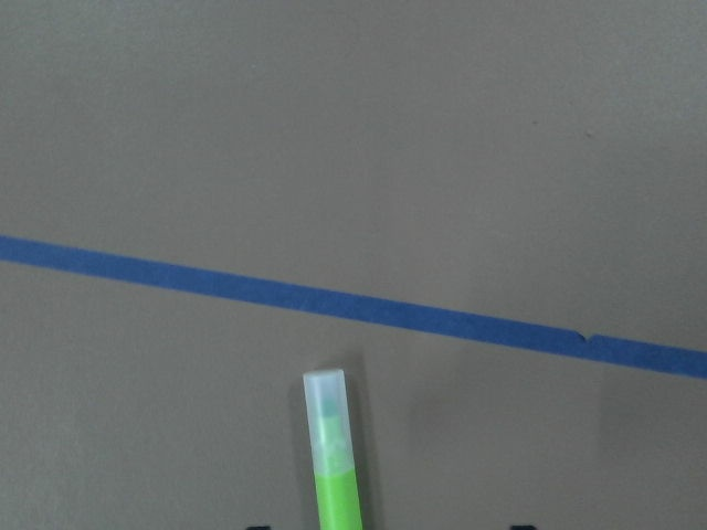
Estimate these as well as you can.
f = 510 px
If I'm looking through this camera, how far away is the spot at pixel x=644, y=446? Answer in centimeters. Looks like 19.4 centimeters.
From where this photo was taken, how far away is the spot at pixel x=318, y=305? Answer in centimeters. About 20.6 centimeters.
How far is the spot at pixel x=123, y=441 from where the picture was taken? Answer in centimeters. I'd say 21.0 centimeters.
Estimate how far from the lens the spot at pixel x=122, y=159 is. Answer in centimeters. I'd say 21.5 centimeters.
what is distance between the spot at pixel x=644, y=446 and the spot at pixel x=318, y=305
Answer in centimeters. Around 13.6 centimeters.
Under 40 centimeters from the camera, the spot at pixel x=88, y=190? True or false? true
